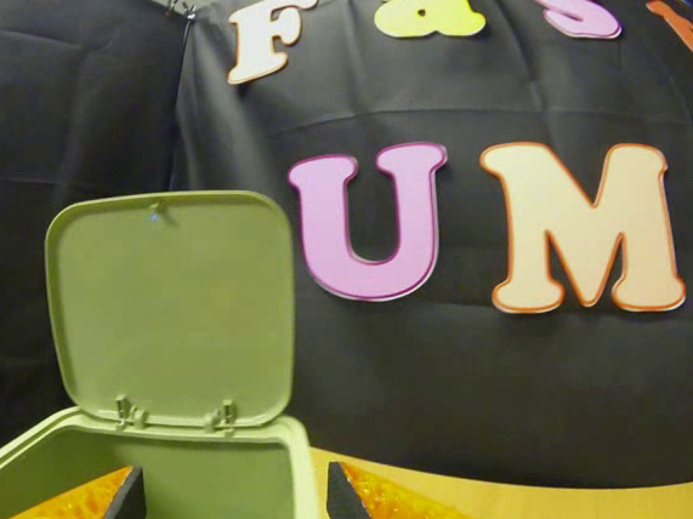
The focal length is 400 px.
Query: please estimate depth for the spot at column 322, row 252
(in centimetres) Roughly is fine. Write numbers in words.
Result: Seventy-six centimetres.
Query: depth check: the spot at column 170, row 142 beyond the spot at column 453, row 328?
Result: Yes.
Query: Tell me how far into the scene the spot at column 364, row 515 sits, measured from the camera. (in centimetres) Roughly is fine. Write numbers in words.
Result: Ten centimetres.
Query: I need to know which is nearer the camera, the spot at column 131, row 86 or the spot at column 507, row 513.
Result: The spot at column 507, row 513.
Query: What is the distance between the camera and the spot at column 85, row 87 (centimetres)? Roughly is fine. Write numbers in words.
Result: Seventy-nine centimetres.
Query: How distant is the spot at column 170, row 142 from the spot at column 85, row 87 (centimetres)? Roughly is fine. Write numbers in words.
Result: Thirty-one centimetres.
